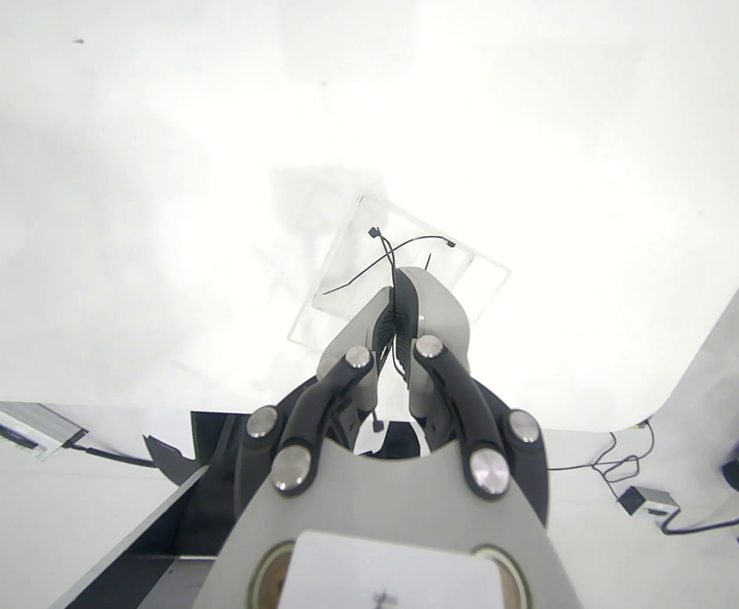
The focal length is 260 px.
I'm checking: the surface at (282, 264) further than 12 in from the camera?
no
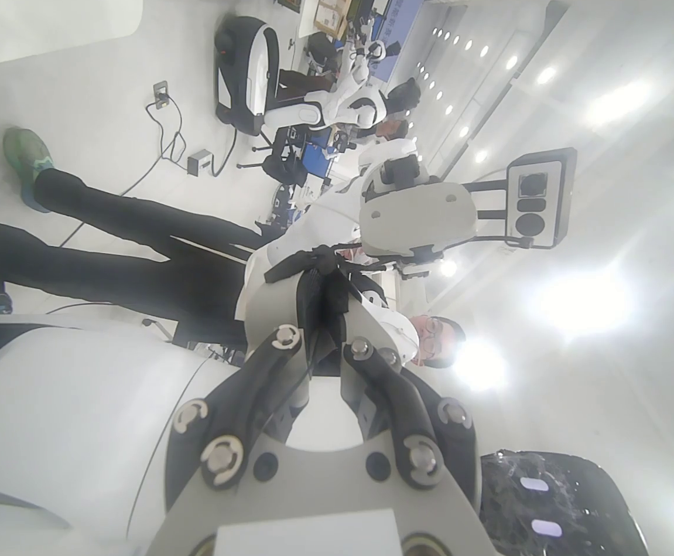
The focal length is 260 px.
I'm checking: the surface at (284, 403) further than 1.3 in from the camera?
yes
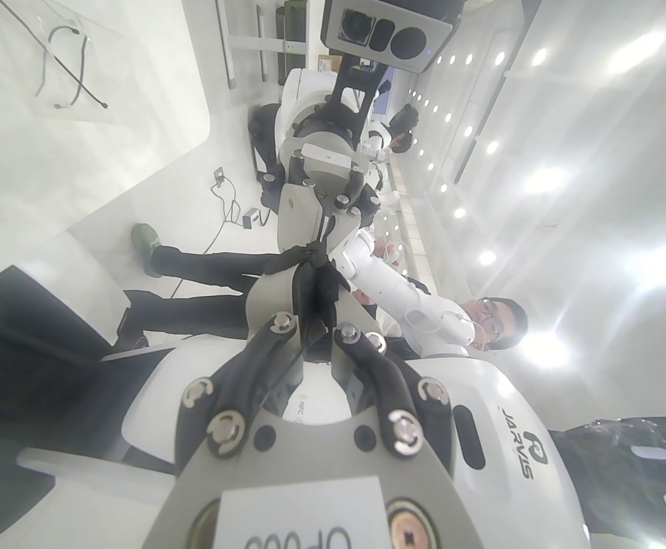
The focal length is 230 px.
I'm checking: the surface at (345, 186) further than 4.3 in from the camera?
yes
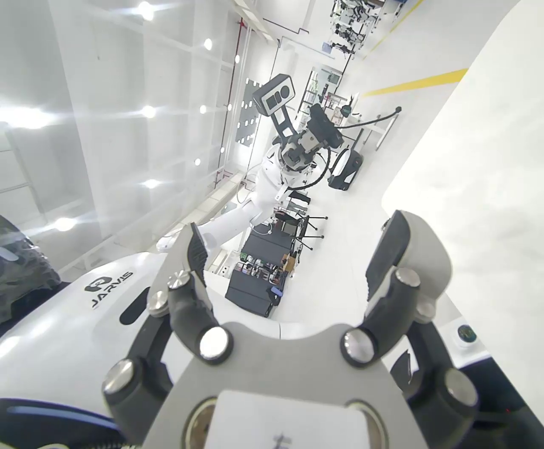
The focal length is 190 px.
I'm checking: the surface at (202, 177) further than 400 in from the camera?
no
